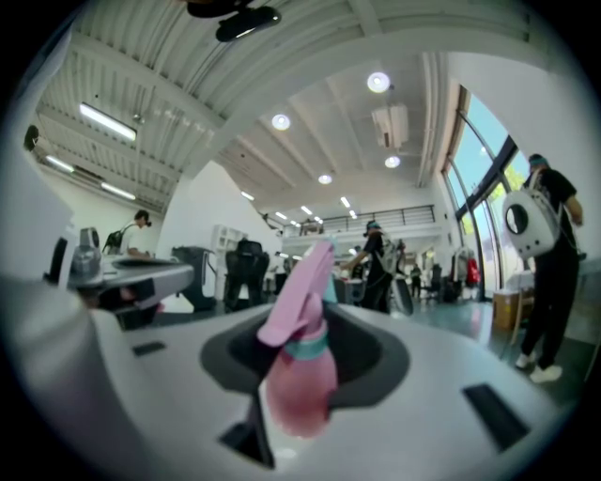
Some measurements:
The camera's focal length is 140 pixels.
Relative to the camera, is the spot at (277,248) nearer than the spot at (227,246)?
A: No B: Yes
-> A
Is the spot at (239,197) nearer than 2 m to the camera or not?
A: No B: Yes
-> A
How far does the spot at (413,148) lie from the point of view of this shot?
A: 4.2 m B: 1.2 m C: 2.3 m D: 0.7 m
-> A
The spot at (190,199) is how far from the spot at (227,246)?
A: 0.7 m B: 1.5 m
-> B
